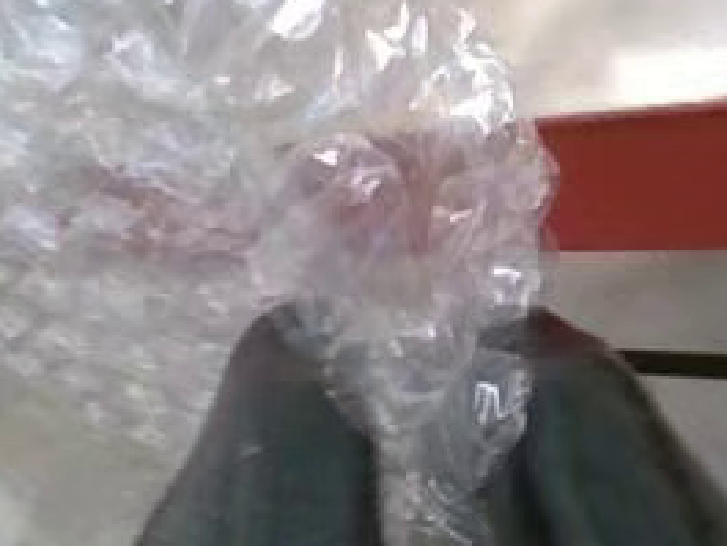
Pixel (x=500, y=338) is how far from the camera? Tell me briefly. The camera sees pixel (x=500, y=338) at a depth of 8.3 centimeters.
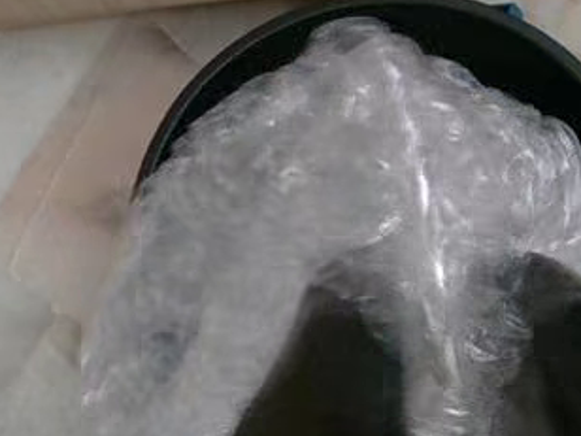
Pixel (x=419, y=284) is how far from the camera? Tell me briefly. The camera sees pixel (x=419, y=284) at a depth of 9.5 centimeters.
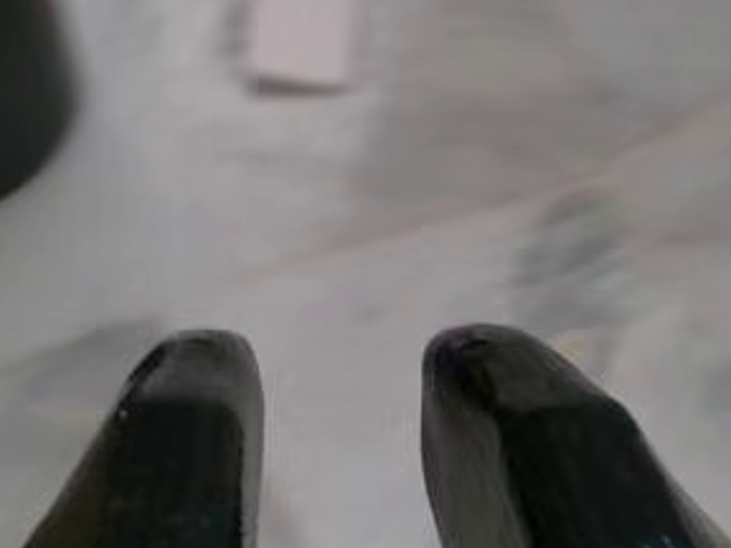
Pixel (x=252, y=156) is how far from the camera? Tell me briefly. The camera sees pixel (x=252, y=156) at a depth of 81.1 centimeters.
